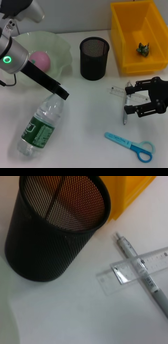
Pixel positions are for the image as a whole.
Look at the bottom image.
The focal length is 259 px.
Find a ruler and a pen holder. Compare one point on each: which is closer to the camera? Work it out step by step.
Ruler: pixel (147, 265), depth ~ 34.8 cm
Pen holder: pixel (52, 231), depth ~ 21.0 cm
Depths: 21.0 < 34.8
Closer to the camera: pen holder
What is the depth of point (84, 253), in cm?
33.5
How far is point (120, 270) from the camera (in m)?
0.33
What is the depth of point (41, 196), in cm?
27.6
